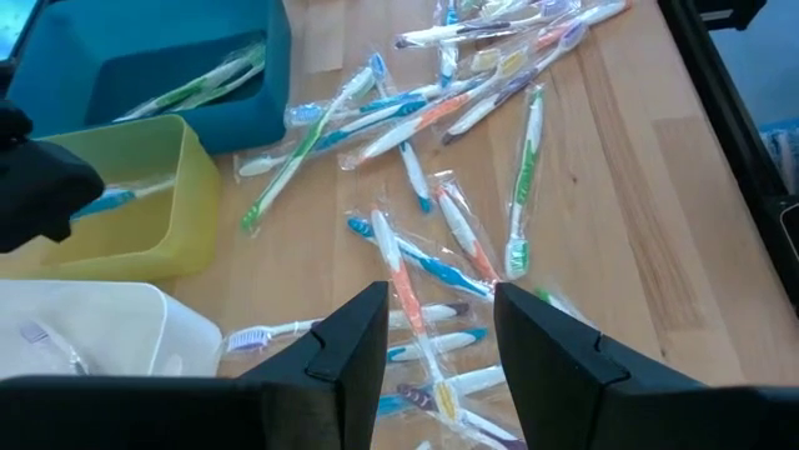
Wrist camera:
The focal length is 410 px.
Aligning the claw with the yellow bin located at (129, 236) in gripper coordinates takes 26.3 cm to the left and 7.7 cm down.
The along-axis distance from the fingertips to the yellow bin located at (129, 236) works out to 24.7 cm.
